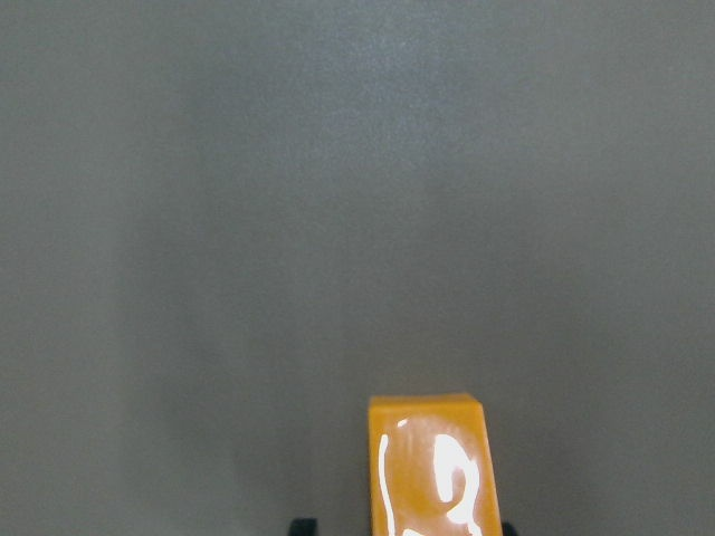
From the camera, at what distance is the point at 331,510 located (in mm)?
158

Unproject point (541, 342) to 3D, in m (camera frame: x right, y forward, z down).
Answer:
(0.057, 0.161, 0.024)

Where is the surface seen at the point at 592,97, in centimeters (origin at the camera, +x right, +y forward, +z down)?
(7.6, 16.8, -5.5)

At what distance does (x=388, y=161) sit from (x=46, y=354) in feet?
0.417

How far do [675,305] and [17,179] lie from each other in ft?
0.713

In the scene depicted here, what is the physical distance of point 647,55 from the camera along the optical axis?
0.552 ft

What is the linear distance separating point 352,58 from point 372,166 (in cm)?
3.8

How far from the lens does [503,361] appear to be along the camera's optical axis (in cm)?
16.1

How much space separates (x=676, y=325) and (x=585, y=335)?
0.092 feet

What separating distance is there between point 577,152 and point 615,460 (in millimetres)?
97

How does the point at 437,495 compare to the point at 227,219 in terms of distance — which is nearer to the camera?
the point at 437,495

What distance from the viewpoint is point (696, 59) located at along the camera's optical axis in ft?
0.550

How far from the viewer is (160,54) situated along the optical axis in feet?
0.573

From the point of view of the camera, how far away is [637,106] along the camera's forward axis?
0.167 metres

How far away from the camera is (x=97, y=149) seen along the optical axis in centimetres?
17.2

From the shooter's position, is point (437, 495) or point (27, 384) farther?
point (27, 384)

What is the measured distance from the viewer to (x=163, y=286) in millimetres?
167

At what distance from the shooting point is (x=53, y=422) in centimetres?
16.4

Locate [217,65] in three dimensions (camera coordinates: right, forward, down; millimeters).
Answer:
(-48, 174, -68)

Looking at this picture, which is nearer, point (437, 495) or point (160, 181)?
point (437, 495)

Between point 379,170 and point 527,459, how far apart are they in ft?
0.333
